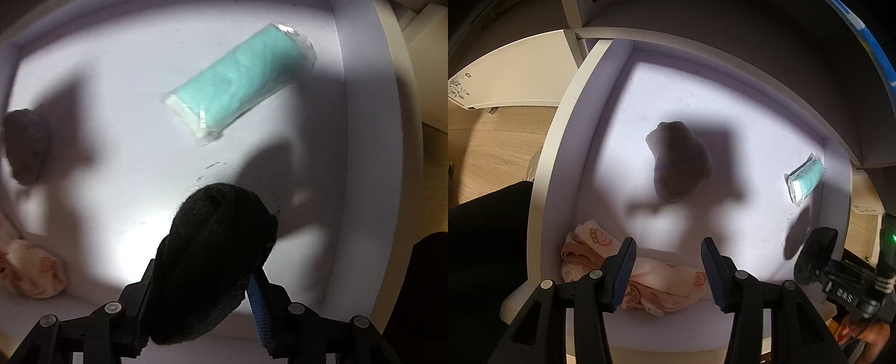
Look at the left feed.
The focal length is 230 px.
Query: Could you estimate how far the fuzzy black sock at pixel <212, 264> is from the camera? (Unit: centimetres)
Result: around 8.2 cm
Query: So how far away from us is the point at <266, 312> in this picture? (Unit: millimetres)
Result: around 71 mm
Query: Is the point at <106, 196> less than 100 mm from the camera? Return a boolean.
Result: false
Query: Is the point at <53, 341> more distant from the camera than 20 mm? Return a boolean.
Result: true
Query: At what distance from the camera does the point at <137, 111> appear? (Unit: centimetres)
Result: around 21.8 cm
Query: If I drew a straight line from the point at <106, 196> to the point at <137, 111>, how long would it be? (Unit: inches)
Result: around 3.9 in
